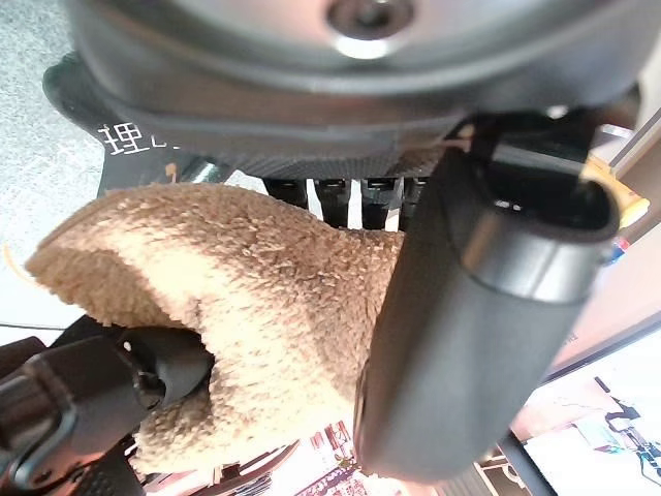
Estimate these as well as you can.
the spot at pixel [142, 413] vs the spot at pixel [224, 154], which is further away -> The spot at pixel [142, 413].
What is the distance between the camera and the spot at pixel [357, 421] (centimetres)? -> Roughly 9.8 cm from the viewpoint.
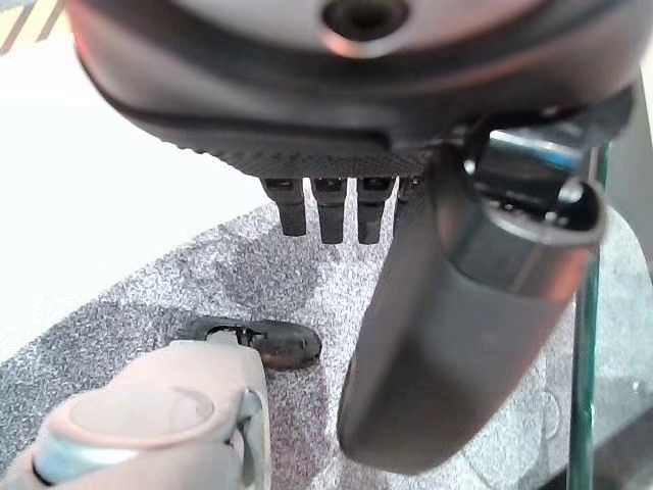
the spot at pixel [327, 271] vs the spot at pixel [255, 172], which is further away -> The spot at pixel [327, 271].
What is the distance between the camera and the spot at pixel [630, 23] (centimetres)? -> Roughly 4.5 cm from the viewpoint.
